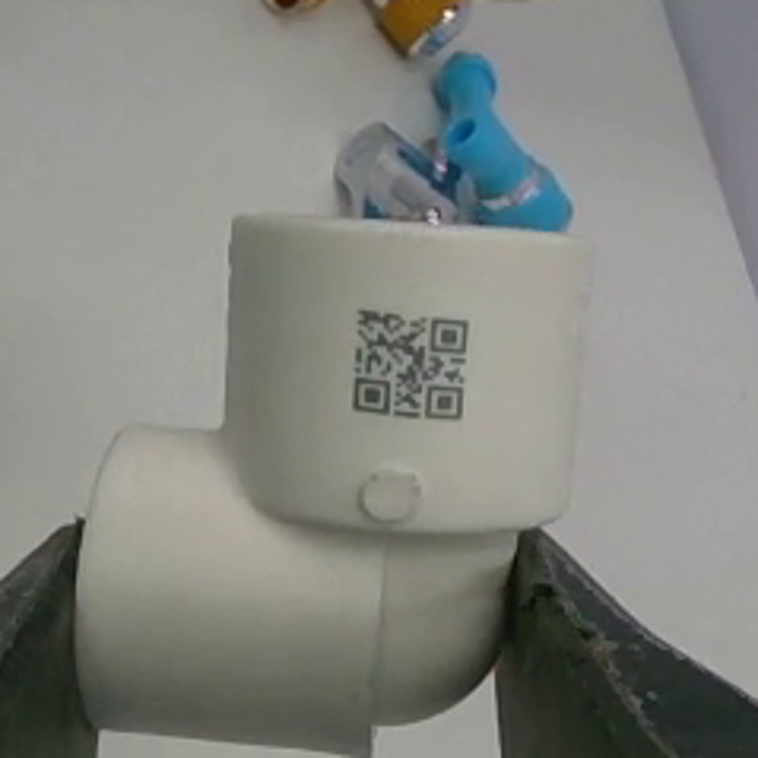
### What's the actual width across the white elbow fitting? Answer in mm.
47 mm

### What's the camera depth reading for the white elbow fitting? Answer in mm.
119 mm

